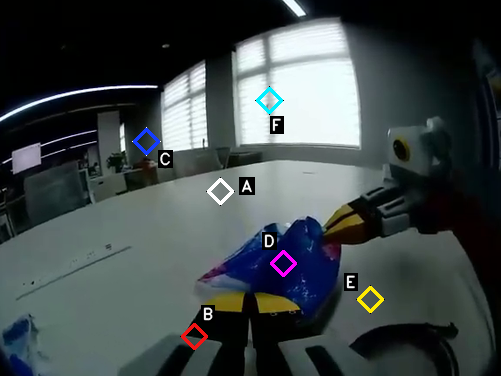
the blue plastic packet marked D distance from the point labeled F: 243.2cm
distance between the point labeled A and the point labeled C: 507.5cm
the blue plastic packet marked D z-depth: 14.0cm
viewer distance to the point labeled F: 223.9cm
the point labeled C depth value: 458.7cm
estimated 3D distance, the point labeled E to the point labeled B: 18.3cm
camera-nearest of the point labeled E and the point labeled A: the point labeled E
